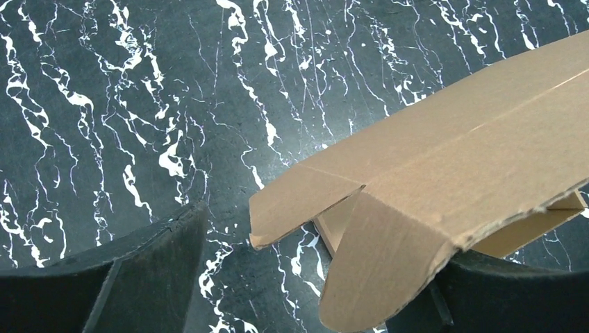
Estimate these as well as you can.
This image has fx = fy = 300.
In the real scene, point 123,162 and point 105,24 are separated by 18.2 centimetres, point to point.
In camera coordinates, point 289,291 has a depth of 34.8 centimetres.
The vector from point 289,291 to point 194,161 has a length of 19.1 centimetres.
Relative to the camera, point 105,24 sits at a depth of 37.9 centimetres.
Point 364,86 lies at roughly 38.3 centimetres from the camera.
The estimated depth of point 123,162 from the camera is 35.9 centimetres.
Seen from the camera, point 301,84 lies at a depth of 38.0 centimetres.
